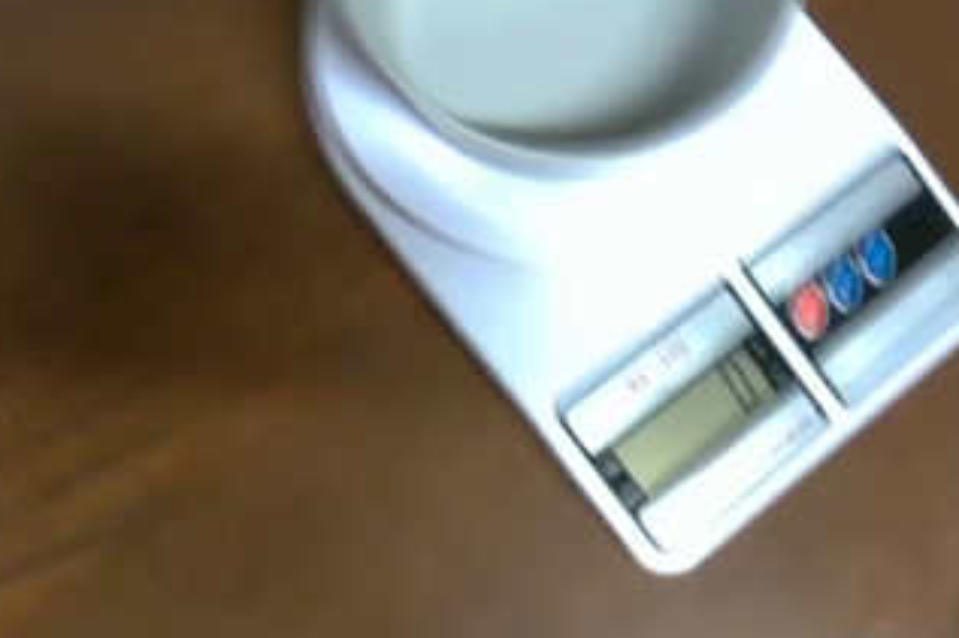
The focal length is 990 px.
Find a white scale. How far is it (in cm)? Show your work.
Position in the image: (703, 294)
Opposite edges: (450, 324), (818, 33)
Size in the image = sqrt((818 - 450)^2 + (324 - 33)^2) = 469 px
Actual size: about 15.1 cm
Depth = focal length * actual size / size in the image = 990 * 15.1 / 469 = 31.9 cm
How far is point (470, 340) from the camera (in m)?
0.291
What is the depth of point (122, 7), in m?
0.319
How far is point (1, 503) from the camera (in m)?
0.290
